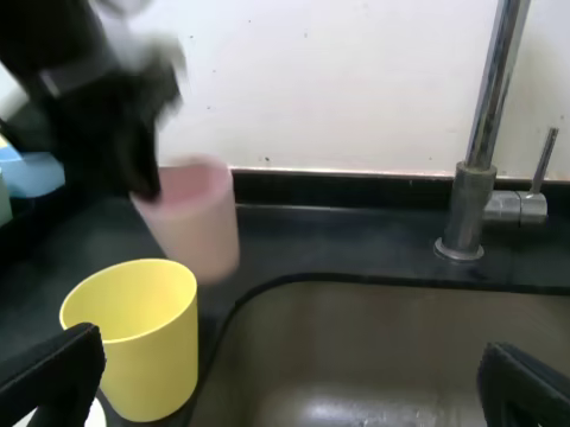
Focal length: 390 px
| depth order the surface at <422, 262> vs the pink cup @ <197, 220> - farther | The surface at <422, 262>. |
| more remote of the surface at <277, 184> and the surface at <222, 331> | The surface at <277, 184>. |
| depth reading for the surface at <549, 326> | 0.361 m. |
| closer to camera (the surface at <120, 45> vs the surface at <347, 80>) | The surface at <120, 45>. |
| the surface at <293, 55> observed depth | 0.443 m. |
